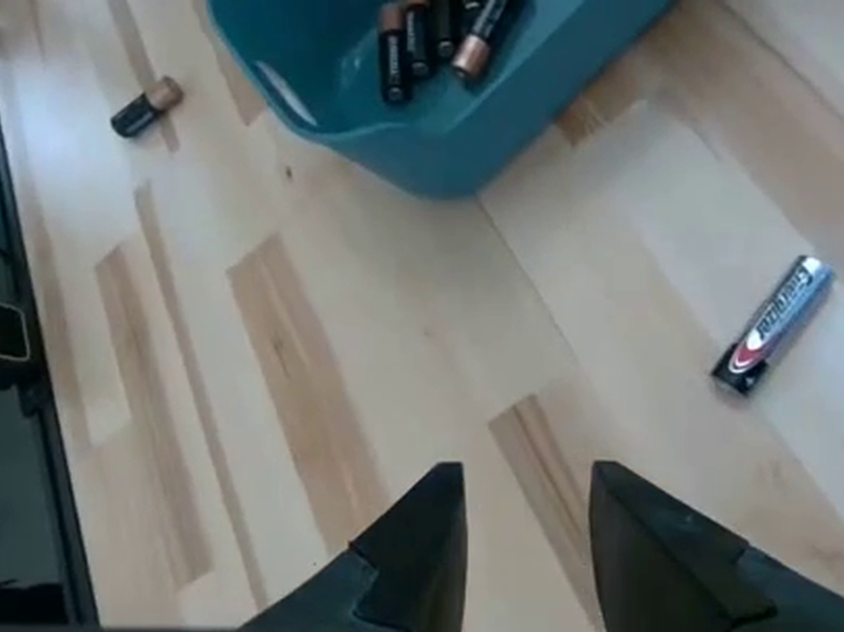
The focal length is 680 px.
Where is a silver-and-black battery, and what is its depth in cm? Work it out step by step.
Pixel: (768, 327)
Edges: (727, 386), (823, 263)
Size in the image = √((823 - 727)² + (386 - 263)²) = 156 px
True size ≈ 4.9 cm
Distance from the camera = focal length · true size / size in the image = 680 · 4.9 / 156 = 21.4 cm
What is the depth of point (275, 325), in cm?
33.1
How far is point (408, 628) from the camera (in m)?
0.061
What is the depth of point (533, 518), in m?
0.250
